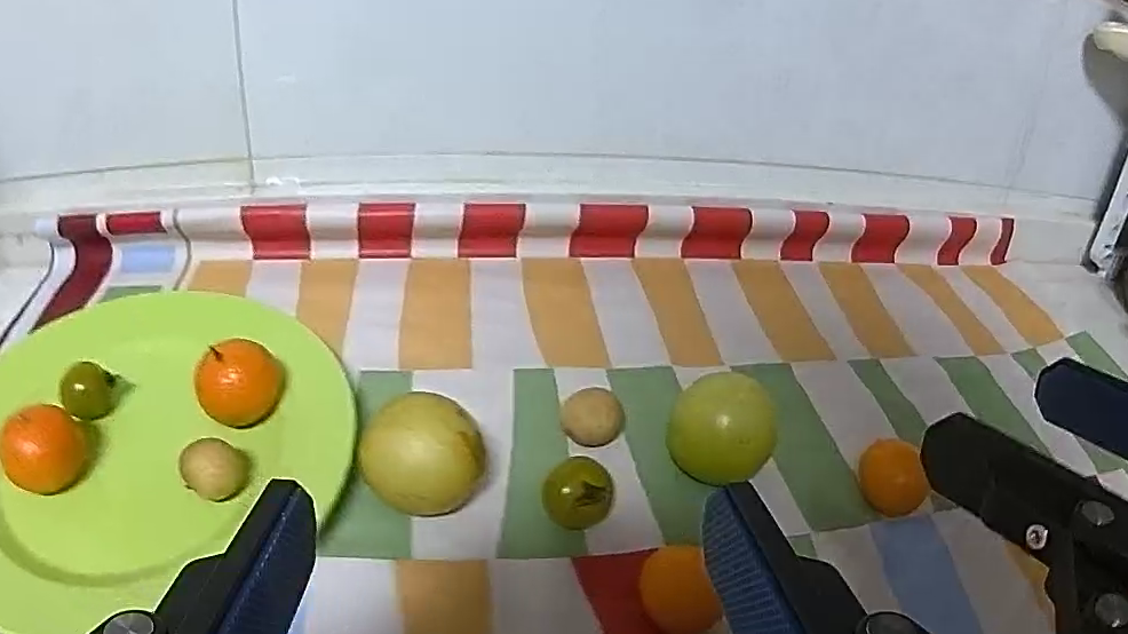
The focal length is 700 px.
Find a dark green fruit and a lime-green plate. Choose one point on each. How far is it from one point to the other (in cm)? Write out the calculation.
Dark green fruit: at (577, 491), depth ≈ 27.0 cm
Lime-green plate: at (37, 569), depth ≈ 22.8 cm
Offset across the image ≈ 22.4 cm
Depth offset = 27.0 - 22.8 = 4.2 cm
Straight-line distance = sqrt(offset across the image^2 + depth offset^2) = sqrt(22.4^2 + 4.2^2) = 22.8 cm
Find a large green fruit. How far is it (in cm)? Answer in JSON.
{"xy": [723, 424], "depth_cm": 28.7}
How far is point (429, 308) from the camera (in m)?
0.404
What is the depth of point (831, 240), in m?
0.466
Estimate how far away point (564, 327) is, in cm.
39.6
